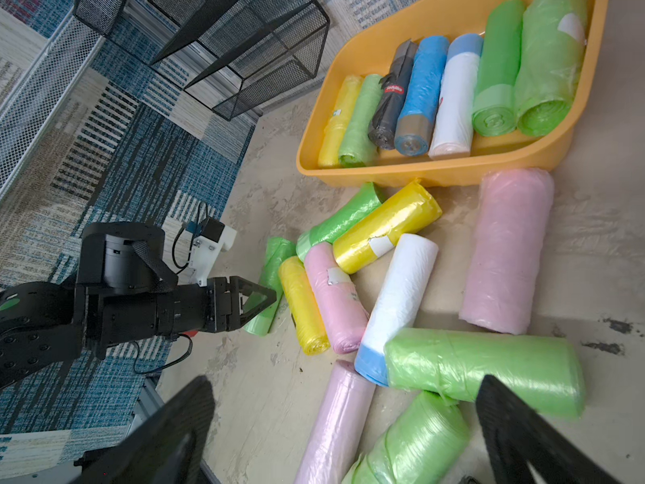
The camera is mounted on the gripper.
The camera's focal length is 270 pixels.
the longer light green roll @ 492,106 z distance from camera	276 mm.
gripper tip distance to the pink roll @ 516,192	222 mm.
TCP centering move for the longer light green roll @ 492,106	148 mm right, then 78 mm up.
